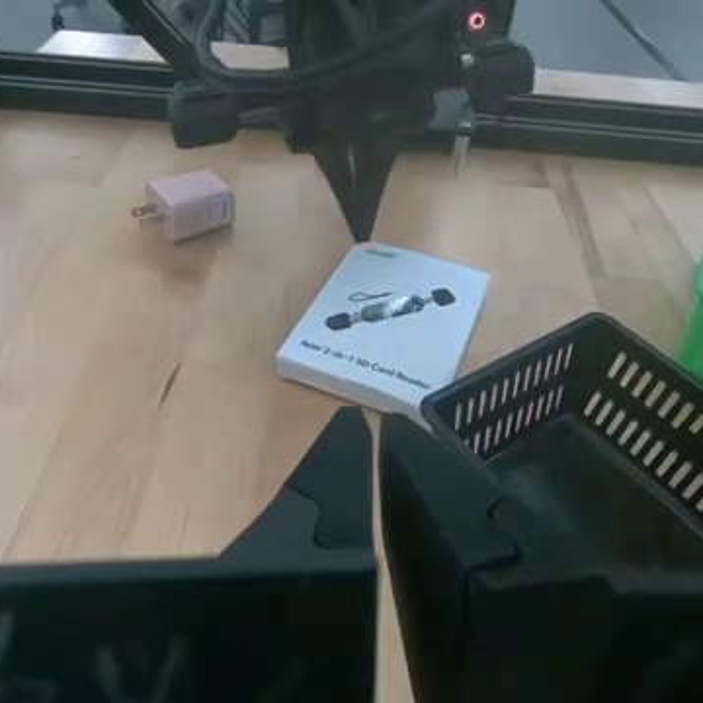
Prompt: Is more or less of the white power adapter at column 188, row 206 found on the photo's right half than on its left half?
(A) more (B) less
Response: B

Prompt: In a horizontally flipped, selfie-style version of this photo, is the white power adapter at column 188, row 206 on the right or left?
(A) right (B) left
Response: A

